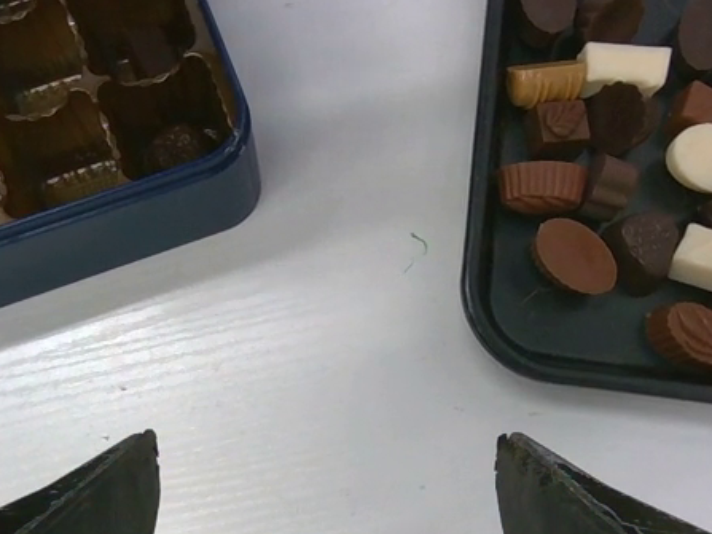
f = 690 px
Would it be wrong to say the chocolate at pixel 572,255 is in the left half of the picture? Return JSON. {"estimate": "yes"}
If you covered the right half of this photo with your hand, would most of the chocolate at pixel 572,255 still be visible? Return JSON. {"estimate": "no"}
